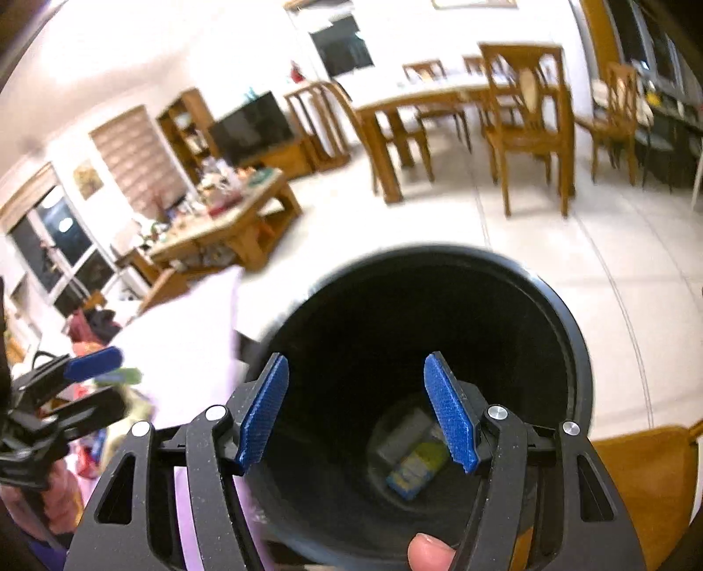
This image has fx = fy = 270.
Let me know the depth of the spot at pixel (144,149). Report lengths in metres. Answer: Around 2.67 m
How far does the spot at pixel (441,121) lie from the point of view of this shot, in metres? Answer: Around 2.61 m
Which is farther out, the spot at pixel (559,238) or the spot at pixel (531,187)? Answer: The spot at pixel (531,187)
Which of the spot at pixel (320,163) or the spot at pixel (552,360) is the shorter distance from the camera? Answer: The spot at pixel (552,360)
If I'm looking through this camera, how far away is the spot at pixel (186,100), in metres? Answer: Around 2.50 m
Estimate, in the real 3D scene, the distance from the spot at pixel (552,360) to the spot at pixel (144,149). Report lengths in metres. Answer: Around 4.59 m
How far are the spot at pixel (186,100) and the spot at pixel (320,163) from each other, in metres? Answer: Around 2.29 m
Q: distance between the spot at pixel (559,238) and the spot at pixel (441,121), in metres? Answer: Around 2.30 m
